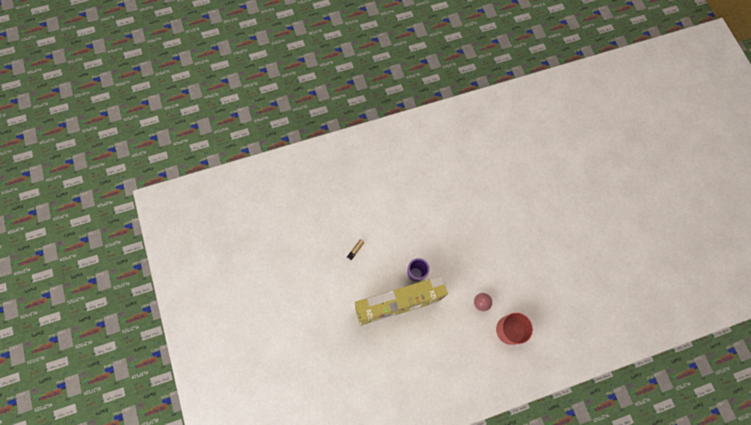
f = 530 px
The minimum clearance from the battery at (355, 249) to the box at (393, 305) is 101 millimeters.
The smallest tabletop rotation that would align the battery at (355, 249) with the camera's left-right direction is 55 degrees.
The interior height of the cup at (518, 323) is 48 millimeters.
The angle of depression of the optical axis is 73 degrees.
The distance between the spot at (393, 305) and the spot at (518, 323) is 301 millimeters.
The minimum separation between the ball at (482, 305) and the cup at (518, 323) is 31 millimeters.
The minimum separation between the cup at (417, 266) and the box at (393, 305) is 11 millimeters.
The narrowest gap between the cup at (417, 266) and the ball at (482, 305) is 115 millimeters.
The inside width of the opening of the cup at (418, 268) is 38 millimeters.
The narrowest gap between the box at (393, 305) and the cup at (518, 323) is 131 millimeters.
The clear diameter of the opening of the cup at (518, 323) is 60 millimeters.
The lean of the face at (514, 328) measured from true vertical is 90 degrees.
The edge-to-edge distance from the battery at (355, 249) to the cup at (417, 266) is 113 millimeters.
